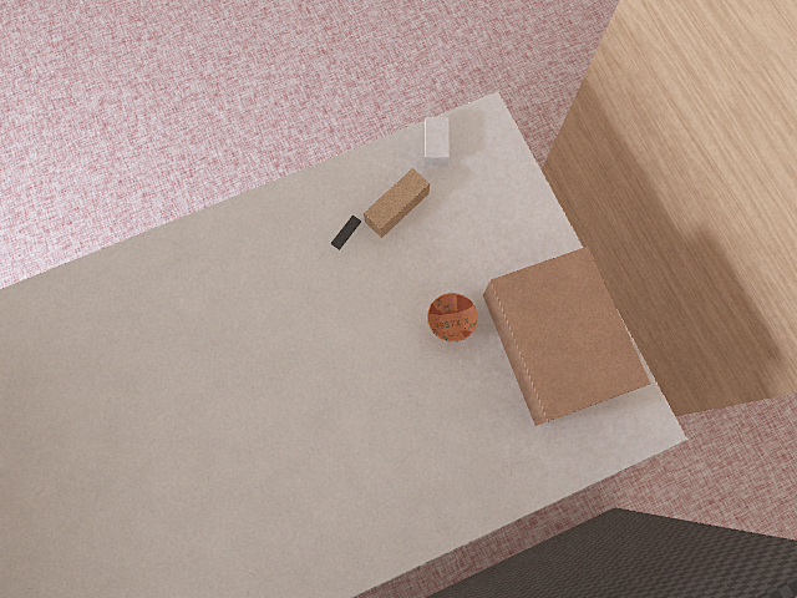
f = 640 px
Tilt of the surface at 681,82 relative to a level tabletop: 90°
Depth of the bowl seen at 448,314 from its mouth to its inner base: 34 mm
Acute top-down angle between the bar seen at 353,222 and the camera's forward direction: 37°
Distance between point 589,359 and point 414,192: 422 mm
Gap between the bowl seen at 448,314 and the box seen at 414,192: 158 mm
